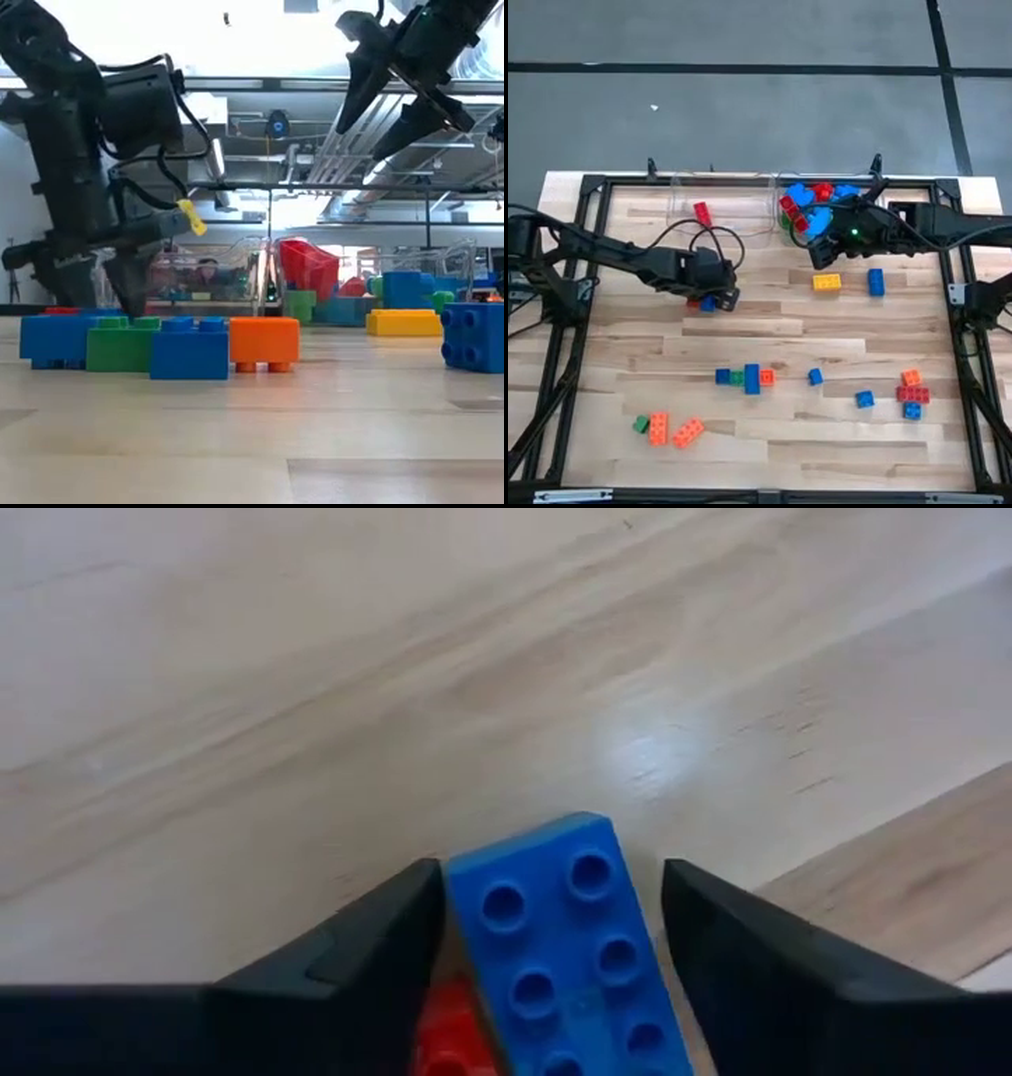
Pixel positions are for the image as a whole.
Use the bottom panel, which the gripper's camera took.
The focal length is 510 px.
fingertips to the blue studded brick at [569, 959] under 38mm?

yes

